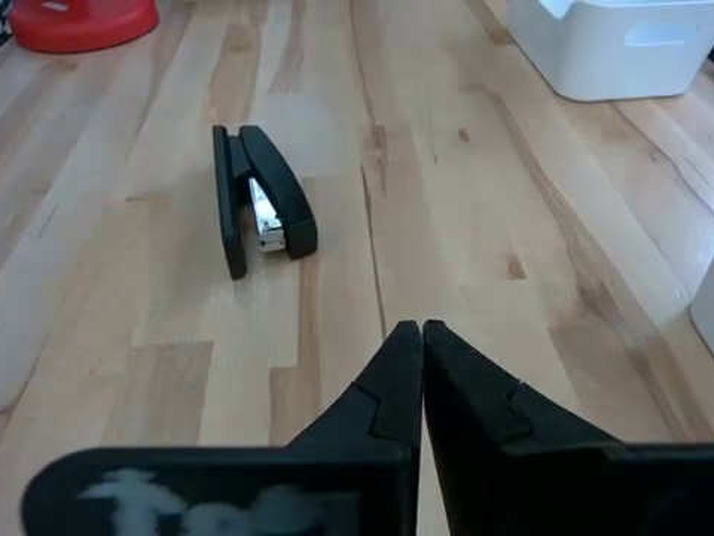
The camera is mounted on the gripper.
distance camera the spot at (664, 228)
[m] The camera sees the spot at (664, 228) at a depth of 0.299 m.
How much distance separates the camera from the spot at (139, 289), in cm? The camera sees the spot at (139, 289) at a depth of 28.4 cm.
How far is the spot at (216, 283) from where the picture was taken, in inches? The spot at (216, 283) lies at roughly 11.2 in from the camera.
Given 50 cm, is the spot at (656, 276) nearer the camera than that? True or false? true
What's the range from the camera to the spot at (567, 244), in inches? The range from the camera to the spot at (567, 244) is 11.5 in.
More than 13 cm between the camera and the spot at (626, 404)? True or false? true
